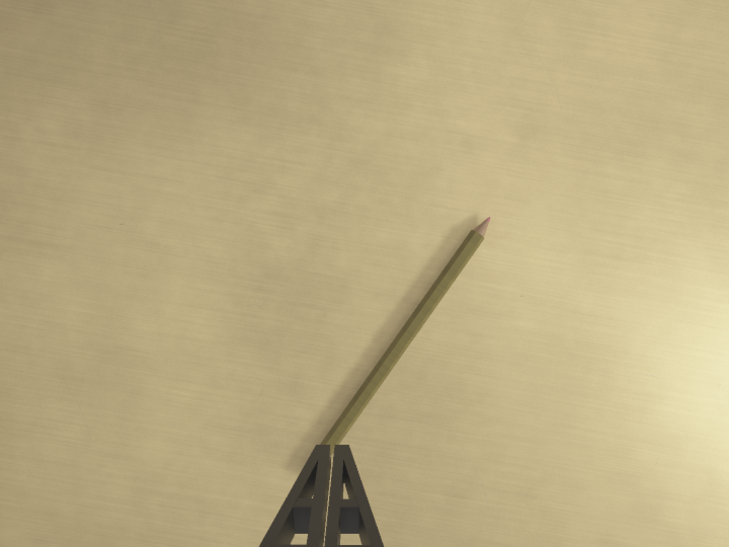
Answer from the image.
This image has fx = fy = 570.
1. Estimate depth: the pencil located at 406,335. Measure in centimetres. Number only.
26
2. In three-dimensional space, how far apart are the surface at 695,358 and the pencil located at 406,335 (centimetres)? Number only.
14
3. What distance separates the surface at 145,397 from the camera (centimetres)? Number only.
27
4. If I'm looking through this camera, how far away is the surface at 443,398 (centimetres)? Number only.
27
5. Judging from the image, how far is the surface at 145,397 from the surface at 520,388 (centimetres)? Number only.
18
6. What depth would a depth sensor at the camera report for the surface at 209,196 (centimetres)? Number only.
27
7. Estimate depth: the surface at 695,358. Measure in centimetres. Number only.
27
